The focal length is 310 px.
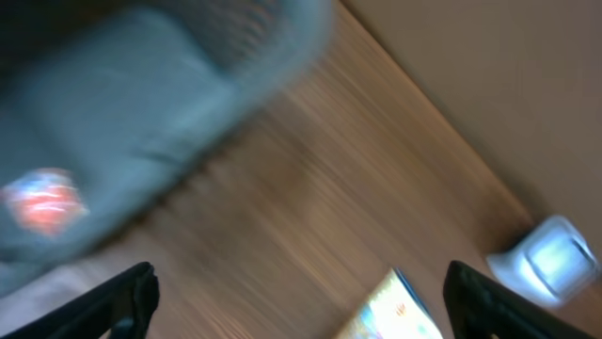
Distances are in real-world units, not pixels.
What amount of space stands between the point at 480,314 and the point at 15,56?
515 mm

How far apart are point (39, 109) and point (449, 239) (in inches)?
25.67

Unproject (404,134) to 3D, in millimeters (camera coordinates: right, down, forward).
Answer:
(186, -65, 550)

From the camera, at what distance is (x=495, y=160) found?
0.575 metres

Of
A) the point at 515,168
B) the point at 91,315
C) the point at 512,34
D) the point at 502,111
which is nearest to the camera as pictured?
the point at 91,315

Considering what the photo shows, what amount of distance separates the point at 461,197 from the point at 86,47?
64.2cm

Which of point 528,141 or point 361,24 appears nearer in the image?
point 528,141

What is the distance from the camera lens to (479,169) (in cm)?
57.3

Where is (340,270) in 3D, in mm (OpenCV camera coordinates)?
(62, 160, 487)

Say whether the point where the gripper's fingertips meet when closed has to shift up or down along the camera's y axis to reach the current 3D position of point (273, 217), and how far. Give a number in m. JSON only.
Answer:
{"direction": "down", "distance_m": 0.040}

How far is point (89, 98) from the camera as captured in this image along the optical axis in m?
0.411

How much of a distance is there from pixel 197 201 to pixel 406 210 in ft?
1.137

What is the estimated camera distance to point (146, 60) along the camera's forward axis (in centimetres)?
43.3

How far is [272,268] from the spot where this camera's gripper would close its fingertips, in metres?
0.389

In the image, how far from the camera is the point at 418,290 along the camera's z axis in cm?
51.1

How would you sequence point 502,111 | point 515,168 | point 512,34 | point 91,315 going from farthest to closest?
point 515,168 > point 502,111 > point 512,34 > point 91,315

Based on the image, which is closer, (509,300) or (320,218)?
(509,300)

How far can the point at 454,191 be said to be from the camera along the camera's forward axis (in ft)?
1.819

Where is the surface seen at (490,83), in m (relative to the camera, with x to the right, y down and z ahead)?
(0.294, -0.135, 0.471)

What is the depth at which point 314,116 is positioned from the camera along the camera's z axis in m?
0.517

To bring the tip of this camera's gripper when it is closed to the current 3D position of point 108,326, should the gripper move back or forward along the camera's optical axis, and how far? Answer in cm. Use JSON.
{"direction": "back", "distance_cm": 2.1}

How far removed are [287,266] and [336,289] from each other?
3.45 inches

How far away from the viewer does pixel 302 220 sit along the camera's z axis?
0.485m

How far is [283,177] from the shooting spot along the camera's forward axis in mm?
489

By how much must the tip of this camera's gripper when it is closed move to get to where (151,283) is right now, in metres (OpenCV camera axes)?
(-0.046, 0.002, -0.001)

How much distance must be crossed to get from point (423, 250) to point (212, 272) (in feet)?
1.149
